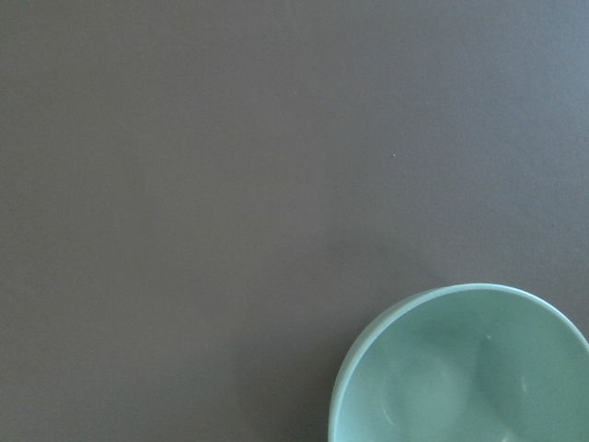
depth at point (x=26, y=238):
22.3 centimetres
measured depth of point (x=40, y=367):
22.3 centimetres
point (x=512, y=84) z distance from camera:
25.6 centimetres
